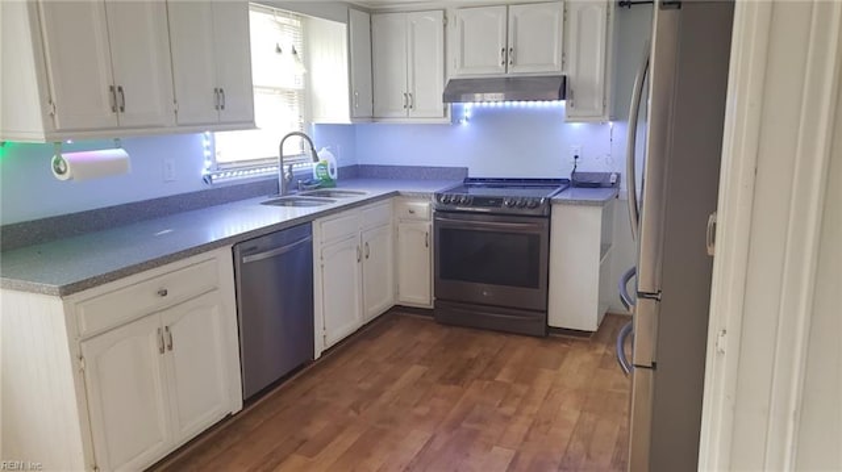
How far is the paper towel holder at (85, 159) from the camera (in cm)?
238.9
